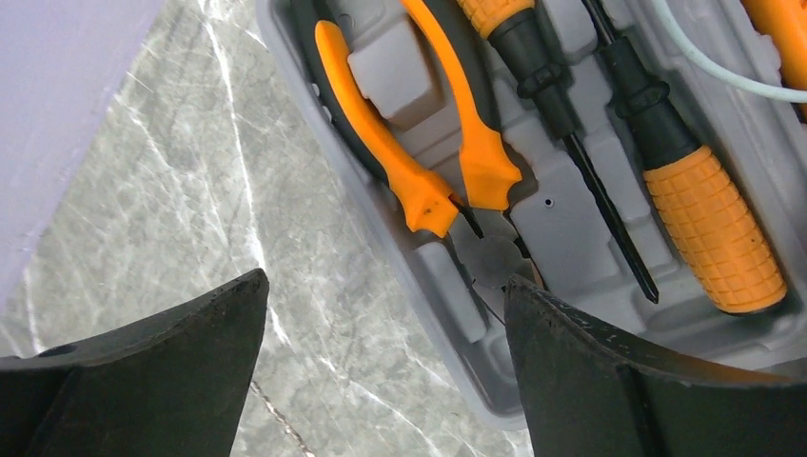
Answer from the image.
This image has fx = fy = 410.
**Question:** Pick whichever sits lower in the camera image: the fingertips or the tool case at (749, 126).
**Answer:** the fingertips

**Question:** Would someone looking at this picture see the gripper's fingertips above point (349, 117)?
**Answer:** no

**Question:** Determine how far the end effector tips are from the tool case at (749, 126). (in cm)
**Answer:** 12.2

